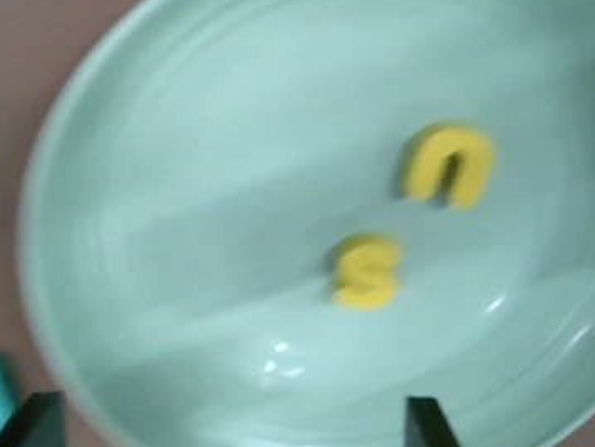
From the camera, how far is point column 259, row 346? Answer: Roughly 0.226 metres
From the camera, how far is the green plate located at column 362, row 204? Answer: Roughly 0.205 metres
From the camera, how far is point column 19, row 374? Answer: Roughly 0.225 metres
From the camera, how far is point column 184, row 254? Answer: Roughly 0.206 metres
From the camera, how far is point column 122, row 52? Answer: Roughly 0.159 metres
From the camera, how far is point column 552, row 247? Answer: Roughly 0.218 metres
